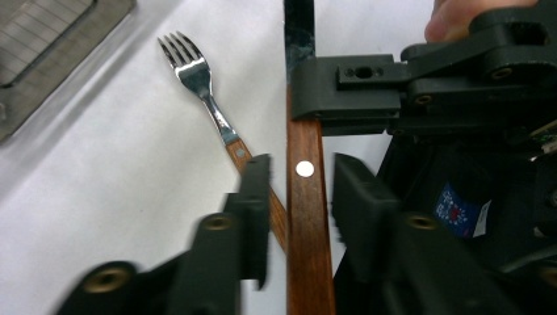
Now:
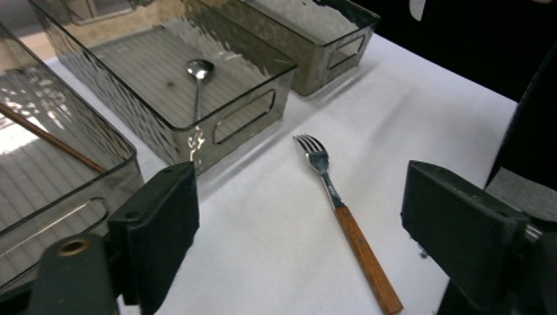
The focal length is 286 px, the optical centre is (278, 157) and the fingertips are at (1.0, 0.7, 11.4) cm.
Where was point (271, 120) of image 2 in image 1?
[116, 16]
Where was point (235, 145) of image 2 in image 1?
[65, 71]
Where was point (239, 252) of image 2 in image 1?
[100, 233]
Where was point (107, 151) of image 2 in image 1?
out of view
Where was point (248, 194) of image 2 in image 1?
[101, 147]
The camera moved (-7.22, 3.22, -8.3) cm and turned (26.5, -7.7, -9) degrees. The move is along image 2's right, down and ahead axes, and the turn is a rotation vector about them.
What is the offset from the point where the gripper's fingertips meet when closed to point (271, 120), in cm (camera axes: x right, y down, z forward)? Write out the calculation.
In image 1: (116, 16)
Lens distortion: small
Corrected for the turn = (116, 16) rotated by (-26.5, 7.7, 9) degrees = (189, 145)
Parallax in x = 189 − 271 = -82 px
Pixels from centre = 189 − 278 = -89 px
Depth = (focal length × move right − pixels from centre × move ahead) / parallax = (286 × (-7.22) − (-89) × (-8.3)) / (-82) = (-2064.92 − 738.7) / (-82) = -2803.62 / (-82) = 34.2 cm
Right of the camera = (x − centre x) × depth / focal length = (271 − 278) × 34.2 / 286 = -0.8 cm
Down from the camera = (y − centre y) × depth / focal length = (120 − 157) × 34.2 / 286 = -4.4 cm
Offset = (right, down, depth) − fingertips = (-0.8, -4.4, 34.2) − (1.0, 0.7, 11.4) = (-1.8, -5.1, 22.8) cm
Would closing now pinch that exact spot? no
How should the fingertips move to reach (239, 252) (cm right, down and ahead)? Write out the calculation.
In image 1: (100, 233)
Lens distortion: small
Corrected for the turn = (100, 233) rotated by (-26.5, 7.7, 9) degrees = (93, 358)
Parallax in x = 93 − 239 = -146 px
Pixels from centre = 93 − 278 = -185 px
Depth = (focal length × move right − pixels from centre × move ahead) / parallax = (286 × (-7.22) − (-185) × (-8.3)) / (-146) = (-2064.92 − 1535.5) / (-146) = -3600.42 / (-146) = 24.7 cm
Right of the camera = (x − centre x) × depth / focal length = (239 − 278) × 24.7 / 286 = -3.4 cm
Down from the camera = (y − centre y) × depth / focal length = (252 − 157) × 24.7 / 286 = 8.2 cm
Offset = (right, down, depth) − fingertips = (-3.4, 8.2, 24.7) − (1.0, 0.7, 11.4) = (-4.4, 7.5, 13.3) cm
Would closing now pinch that exact spot? no
